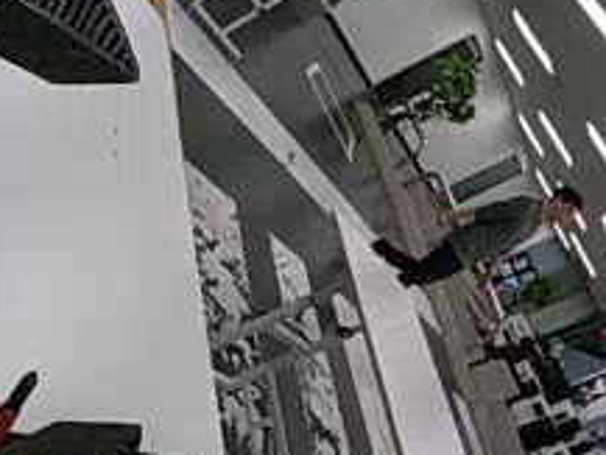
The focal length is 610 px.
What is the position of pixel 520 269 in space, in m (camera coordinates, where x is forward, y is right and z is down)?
(9.968, 3.695, 0.710)

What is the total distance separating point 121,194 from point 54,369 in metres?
0.26

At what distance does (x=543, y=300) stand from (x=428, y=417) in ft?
29.95

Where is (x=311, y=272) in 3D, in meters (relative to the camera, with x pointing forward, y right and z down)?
(3.622, 0.057, 0.268)

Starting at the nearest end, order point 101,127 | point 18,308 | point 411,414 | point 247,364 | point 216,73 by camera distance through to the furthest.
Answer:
point 18,308, point 101,127, point 411,414, point 247,364, point 216,73

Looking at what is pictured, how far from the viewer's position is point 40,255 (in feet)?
1.78

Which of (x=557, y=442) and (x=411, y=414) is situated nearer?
(x=411, y=414)

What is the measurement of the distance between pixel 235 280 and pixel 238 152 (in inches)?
40.21

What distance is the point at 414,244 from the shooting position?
7293mm

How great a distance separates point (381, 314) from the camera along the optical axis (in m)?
1.56

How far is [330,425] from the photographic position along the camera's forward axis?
9.341 ft

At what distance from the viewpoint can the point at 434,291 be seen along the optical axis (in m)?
7.01

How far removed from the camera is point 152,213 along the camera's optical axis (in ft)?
2.44

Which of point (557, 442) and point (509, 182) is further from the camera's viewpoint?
point (509, 182)

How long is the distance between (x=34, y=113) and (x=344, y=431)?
8.729 ft

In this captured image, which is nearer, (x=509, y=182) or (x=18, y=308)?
(x=18, y=308)

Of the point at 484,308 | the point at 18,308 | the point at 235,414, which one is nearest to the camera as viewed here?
the point at 18,308

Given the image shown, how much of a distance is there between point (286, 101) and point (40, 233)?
4544 mm

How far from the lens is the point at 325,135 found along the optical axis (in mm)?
5792

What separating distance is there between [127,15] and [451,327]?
21.096 feet

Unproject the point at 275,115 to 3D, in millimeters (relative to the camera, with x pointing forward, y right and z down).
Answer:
(4421, -189, -798)

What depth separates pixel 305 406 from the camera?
8.887 ft

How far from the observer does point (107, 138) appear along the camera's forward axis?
0.73 m
